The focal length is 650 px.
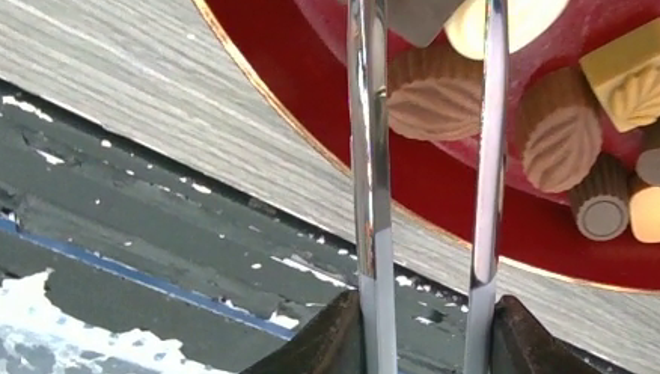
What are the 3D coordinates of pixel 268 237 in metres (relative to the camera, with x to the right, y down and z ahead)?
(-0.021, 0.019, 0.246)

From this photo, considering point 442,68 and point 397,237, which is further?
point 397,237

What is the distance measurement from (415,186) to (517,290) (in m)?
0.087

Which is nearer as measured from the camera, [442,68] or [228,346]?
[442,68]

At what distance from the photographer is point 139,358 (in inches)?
12.23

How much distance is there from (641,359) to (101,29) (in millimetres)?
249

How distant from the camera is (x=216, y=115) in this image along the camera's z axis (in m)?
0.210

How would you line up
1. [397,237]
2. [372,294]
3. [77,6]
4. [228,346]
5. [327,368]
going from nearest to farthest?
[327,368] < [372,294] < [77,6] < [397,237] < [228,346]

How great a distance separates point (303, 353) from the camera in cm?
10.5

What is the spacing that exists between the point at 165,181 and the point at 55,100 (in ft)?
0.134

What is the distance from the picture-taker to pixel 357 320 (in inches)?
5.28

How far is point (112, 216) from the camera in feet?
0.815

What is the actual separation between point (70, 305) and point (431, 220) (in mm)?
172

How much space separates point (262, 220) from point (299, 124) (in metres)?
0.077

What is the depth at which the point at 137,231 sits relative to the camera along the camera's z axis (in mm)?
253

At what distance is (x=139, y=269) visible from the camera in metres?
0.268

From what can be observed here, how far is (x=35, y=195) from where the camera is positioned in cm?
24.5

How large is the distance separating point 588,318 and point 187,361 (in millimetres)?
181

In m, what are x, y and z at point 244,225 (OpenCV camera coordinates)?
(-0.030, 0.014, 0.243)

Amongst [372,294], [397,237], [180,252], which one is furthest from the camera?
[180,252]

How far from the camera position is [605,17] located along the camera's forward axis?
6.40 inches

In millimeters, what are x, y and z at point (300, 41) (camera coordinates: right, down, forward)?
(-7, -37, 173)

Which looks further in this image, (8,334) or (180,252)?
(8,334)
